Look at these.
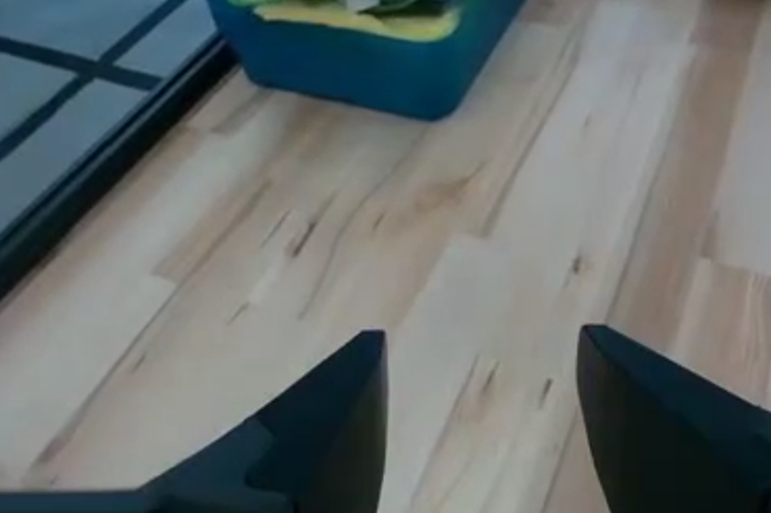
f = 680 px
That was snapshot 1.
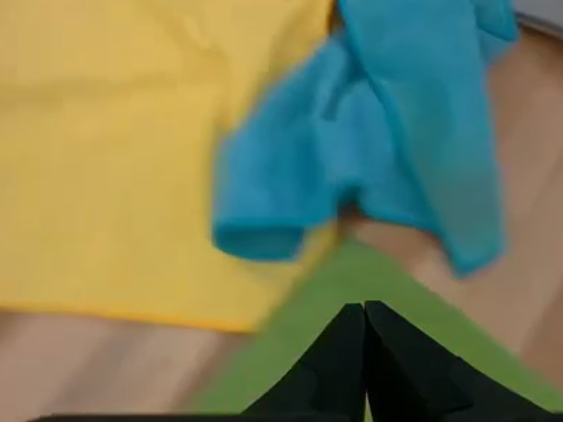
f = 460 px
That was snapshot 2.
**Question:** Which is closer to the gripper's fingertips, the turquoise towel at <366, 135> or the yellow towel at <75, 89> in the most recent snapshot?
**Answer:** the turquoise towel

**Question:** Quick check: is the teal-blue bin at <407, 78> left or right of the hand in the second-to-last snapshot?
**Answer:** left

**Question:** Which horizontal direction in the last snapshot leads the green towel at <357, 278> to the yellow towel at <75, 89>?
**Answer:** left

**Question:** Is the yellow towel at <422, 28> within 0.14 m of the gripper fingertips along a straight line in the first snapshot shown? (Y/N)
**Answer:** N

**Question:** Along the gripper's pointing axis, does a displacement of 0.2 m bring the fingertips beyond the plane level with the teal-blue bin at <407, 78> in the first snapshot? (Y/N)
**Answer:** N

